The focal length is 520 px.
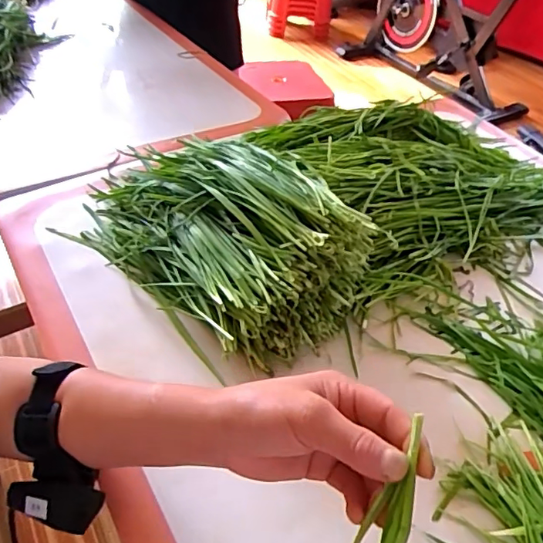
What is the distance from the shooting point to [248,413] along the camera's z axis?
11.58 inches

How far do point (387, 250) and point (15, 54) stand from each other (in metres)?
0.713

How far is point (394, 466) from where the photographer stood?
27.1 cm

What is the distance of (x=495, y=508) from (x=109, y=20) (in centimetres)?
107.9

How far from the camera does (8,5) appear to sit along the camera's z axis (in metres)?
0.909

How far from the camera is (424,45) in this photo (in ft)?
8.655

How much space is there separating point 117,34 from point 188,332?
78.8 centimetres

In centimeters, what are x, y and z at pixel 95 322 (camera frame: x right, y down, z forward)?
(-18.0, 5.2, 52.7)

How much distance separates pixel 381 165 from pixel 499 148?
12.62 inches

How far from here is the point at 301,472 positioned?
326 millimetres

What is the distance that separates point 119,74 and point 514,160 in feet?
2.318

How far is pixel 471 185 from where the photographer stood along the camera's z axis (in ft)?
2.183

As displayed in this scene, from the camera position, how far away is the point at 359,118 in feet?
2.314

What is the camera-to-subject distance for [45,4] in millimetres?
1077

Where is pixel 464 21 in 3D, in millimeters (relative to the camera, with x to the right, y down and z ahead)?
(939, -1216, 2510)

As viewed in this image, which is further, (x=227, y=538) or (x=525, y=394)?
(x=525, y=394)

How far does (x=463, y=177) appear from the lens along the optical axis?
2.205 feet

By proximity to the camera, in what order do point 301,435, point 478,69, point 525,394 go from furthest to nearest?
point 478,69 > point 525,394 > point 301,435

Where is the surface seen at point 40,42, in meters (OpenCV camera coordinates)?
(-0.416, -0.412, 0.930)

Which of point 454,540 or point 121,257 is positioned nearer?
point 454,540

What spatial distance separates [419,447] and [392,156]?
1.465ft

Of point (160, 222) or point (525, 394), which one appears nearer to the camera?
point (525, 394)

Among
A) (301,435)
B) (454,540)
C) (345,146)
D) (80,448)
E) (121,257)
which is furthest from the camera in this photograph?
(345,146)
